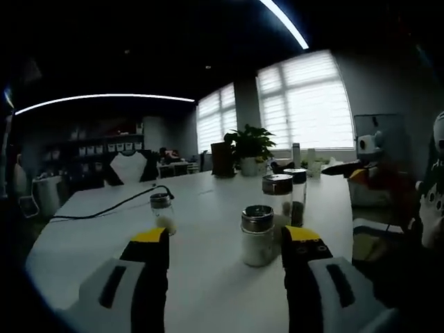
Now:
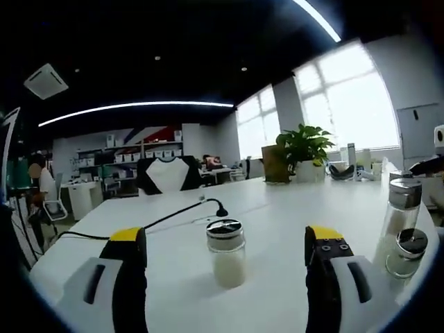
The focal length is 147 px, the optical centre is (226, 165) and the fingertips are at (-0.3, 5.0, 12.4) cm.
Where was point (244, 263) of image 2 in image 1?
[176, 221]
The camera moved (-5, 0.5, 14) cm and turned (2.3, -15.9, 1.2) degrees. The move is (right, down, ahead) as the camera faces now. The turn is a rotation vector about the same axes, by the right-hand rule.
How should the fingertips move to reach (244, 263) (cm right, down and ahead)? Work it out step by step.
Match in image 1: (176, 221)
Lens distortion: too large to triangulate
Depth by eye: about 15.7 cm
Right of the camera: about 2.3 cm
Down from the camera: about 12.6 cm
From the fingertips = (right, down, depth) - fingertips = (2.3, 12.6, 15.7) - (-0.3, 5.0, 12.4) = (2.6, 7.6, 3.3) cm
Would the fingertips close on that exact spot? no
